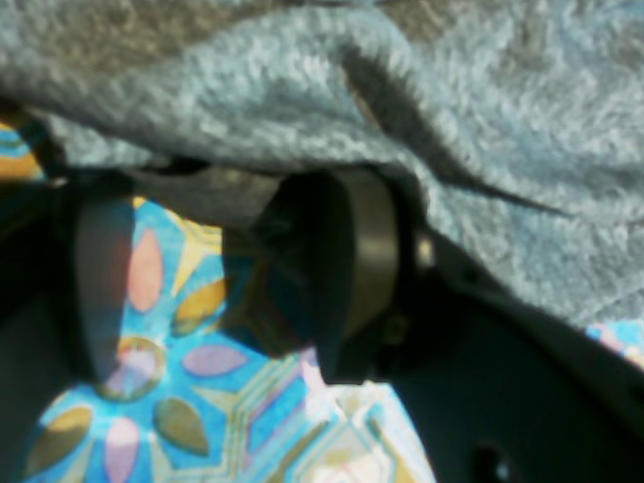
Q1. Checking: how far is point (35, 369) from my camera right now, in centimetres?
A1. about 8 centimetres

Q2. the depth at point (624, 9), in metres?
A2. about 0.16 metres

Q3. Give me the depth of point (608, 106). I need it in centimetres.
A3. about 16 centimetres

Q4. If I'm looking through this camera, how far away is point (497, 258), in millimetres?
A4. about 148 millimetres

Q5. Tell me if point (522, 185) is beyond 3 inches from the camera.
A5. yes

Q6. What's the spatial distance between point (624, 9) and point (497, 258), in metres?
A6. about 0.08 metres

